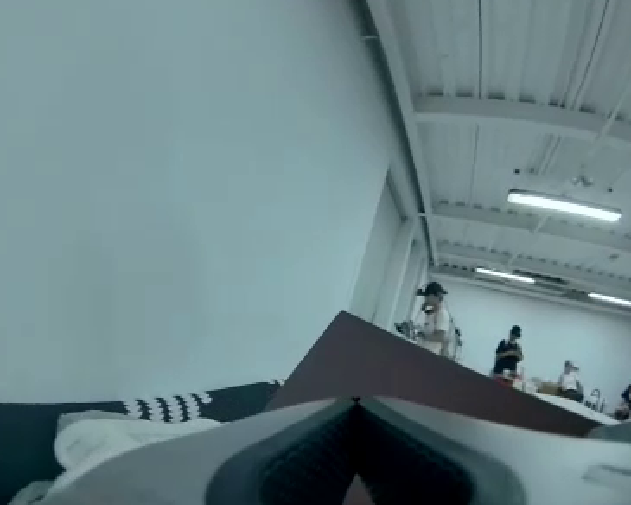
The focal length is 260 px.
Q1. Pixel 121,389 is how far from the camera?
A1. 57 cm

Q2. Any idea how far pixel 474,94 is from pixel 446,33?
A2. 57 cm

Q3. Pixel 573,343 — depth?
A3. 339 cm

